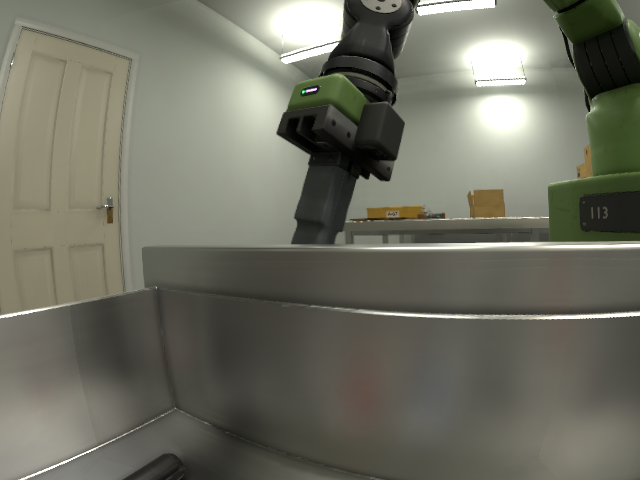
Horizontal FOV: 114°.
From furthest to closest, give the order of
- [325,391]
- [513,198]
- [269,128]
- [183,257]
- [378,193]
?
[378,193]
[513,198]
[269,128]
[183,257]
[325,391]

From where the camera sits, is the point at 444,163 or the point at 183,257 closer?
the point at 183,257

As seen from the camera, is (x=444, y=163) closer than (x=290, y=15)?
No

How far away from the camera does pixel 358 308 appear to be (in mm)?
153

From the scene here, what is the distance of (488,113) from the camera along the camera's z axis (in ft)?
11.067

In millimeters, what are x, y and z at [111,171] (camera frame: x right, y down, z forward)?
(-1223, -402, 1593)

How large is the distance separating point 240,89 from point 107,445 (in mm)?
2951

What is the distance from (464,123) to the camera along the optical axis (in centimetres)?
352.2

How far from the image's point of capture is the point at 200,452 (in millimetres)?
169

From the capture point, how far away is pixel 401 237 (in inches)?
120.77

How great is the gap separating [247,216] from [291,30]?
188.0 cm

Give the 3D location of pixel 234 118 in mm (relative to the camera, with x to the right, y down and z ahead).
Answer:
(-737, -1048, 2585)

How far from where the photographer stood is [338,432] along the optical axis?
0.157m

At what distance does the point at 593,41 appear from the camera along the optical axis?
0.238 metres

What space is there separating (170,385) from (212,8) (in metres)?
3.004

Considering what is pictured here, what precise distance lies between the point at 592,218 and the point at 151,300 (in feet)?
1.326

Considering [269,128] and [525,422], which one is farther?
[269,128]

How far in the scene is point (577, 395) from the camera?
4.00 inches

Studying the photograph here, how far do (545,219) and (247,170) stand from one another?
2336 mm

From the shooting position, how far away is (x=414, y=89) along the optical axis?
3.762 meters

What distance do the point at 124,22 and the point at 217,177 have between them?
1396 mm

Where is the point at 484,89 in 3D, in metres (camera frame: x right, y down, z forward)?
(2.049, -1.874, 3.360)

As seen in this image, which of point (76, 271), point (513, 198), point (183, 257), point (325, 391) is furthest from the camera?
point (513, 198)
